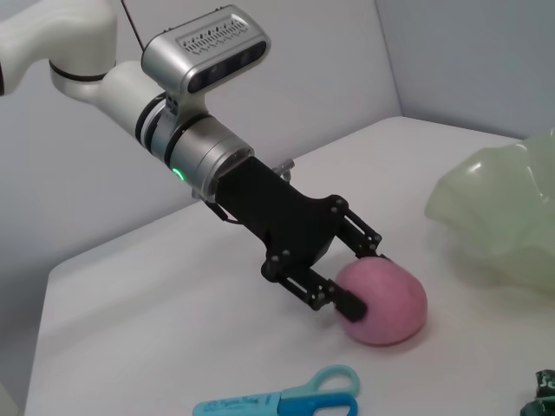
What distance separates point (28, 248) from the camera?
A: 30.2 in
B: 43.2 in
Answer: A
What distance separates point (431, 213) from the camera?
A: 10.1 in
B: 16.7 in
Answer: B
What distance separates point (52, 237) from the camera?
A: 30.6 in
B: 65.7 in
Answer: A
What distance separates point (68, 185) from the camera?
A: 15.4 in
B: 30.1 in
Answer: B
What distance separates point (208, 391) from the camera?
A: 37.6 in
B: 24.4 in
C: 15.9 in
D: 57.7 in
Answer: C
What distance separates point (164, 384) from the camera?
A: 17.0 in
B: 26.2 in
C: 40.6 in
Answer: A
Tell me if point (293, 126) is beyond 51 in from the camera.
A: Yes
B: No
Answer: B
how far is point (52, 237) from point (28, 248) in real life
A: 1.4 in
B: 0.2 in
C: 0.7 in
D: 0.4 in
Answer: A
